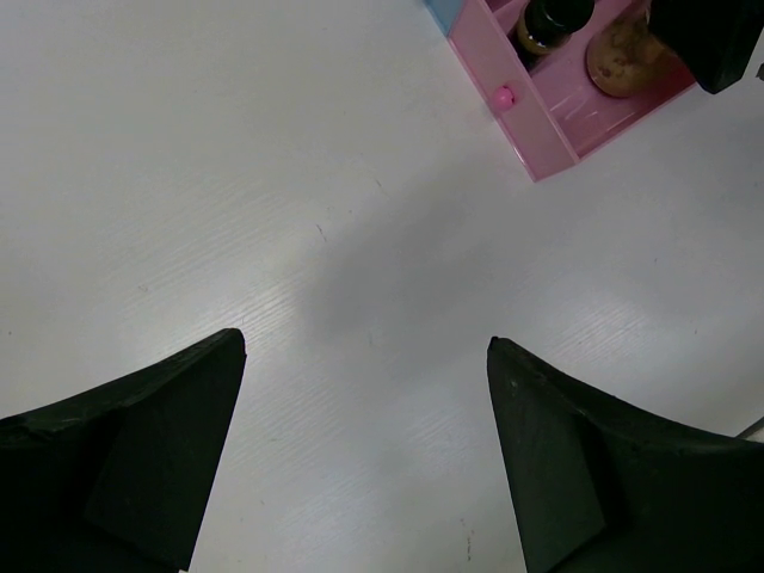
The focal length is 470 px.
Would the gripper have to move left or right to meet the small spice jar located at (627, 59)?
right
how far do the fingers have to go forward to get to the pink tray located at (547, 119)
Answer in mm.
237
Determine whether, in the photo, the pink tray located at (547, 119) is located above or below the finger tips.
above
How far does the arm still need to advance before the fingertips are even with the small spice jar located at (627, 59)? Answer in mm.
295
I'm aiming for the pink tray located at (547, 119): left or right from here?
right
